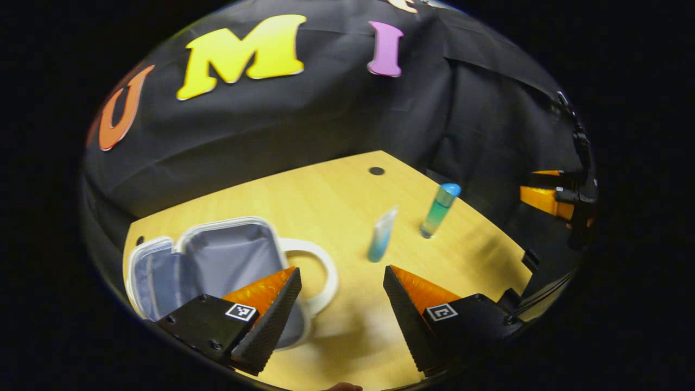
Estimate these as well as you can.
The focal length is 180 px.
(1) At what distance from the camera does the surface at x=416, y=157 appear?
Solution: It's 30.3 inches away.
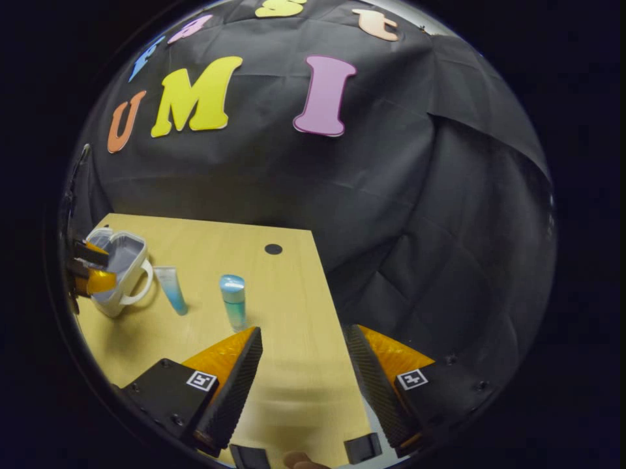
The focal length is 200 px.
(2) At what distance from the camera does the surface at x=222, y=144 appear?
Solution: It's 19.8 inches away.
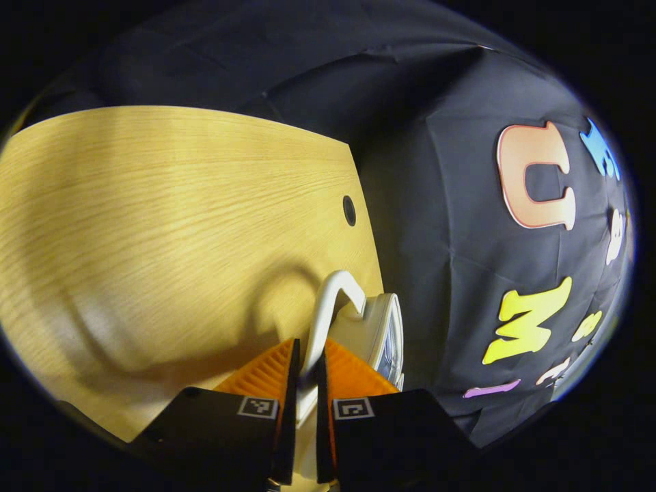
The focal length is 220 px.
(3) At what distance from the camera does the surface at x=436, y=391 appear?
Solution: It's 24.1 inches away.
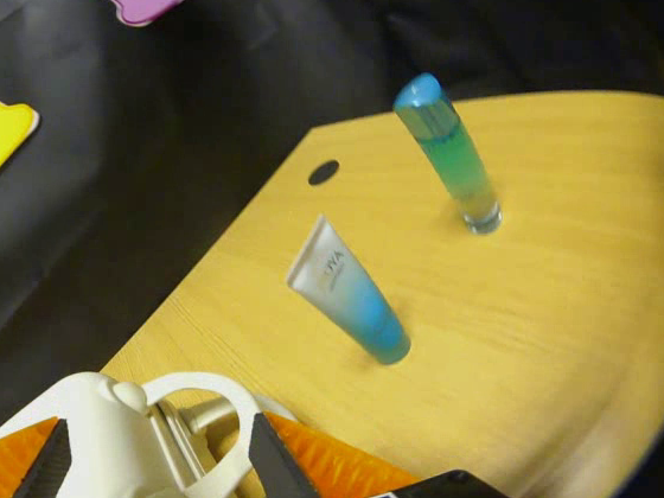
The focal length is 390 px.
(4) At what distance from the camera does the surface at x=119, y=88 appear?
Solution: It's 17.1 inches away.
